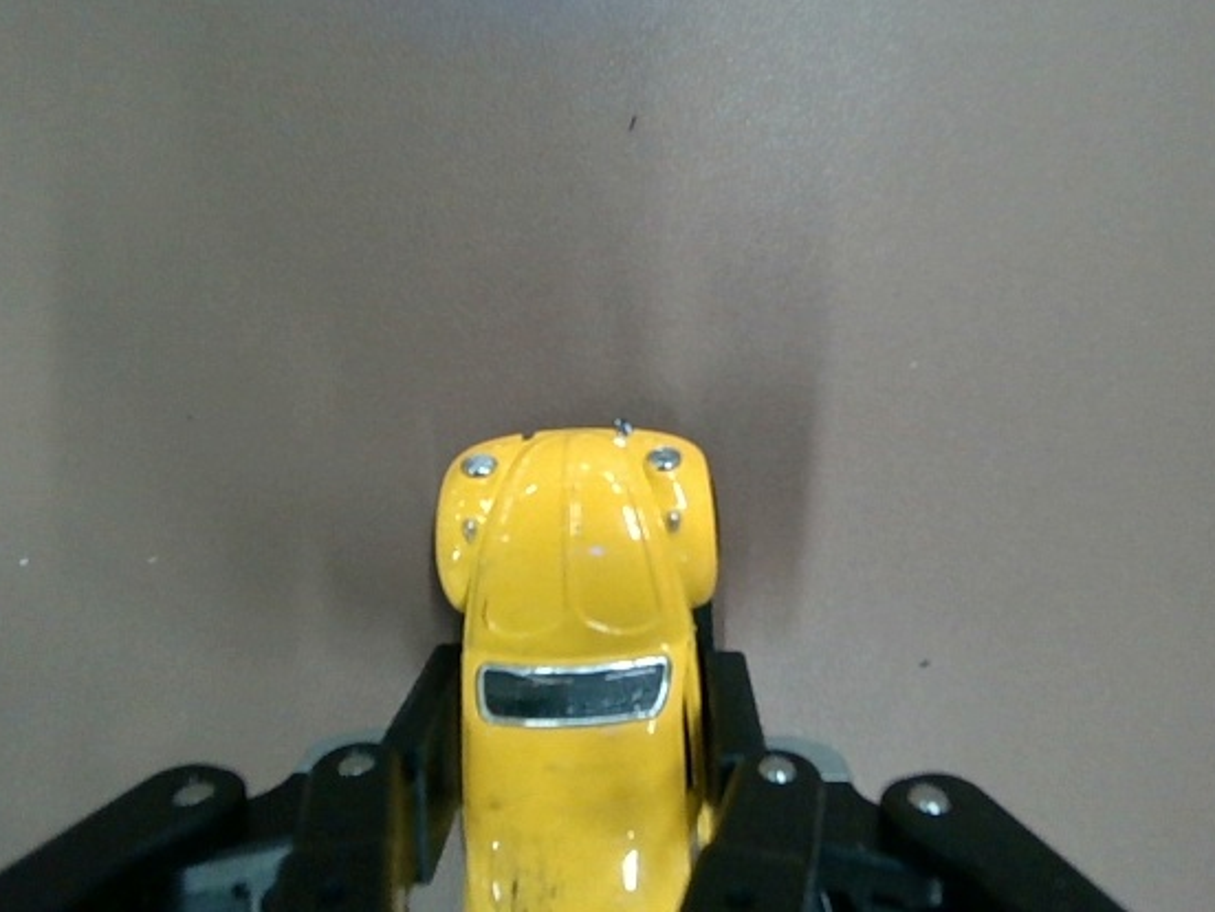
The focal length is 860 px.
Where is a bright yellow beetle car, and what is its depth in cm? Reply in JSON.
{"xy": [573, 536], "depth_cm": 12.9}
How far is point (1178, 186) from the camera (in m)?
0.164
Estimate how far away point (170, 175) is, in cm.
14.9
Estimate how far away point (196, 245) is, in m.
0.150
